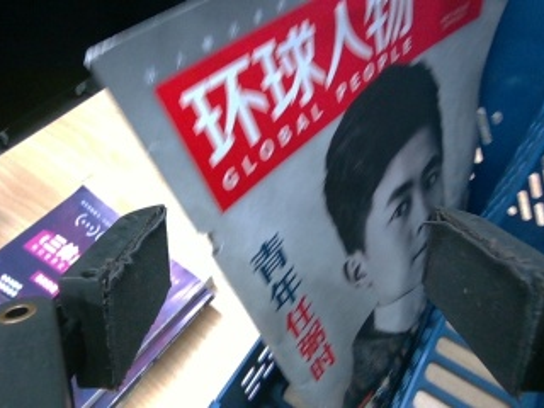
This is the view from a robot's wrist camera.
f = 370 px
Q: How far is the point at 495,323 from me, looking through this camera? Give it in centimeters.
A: 7.4
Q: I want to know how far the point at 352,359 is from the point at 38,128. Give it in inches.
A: 69.0
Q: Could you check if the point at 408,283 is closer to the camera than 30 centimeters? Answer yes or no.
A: yes
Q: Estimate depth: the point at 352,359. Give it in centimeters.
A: 21.4
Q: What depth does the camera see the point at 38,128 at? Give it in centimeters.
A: 155.3
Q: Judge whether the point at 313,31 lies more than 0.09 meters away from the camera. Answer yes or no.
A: yes
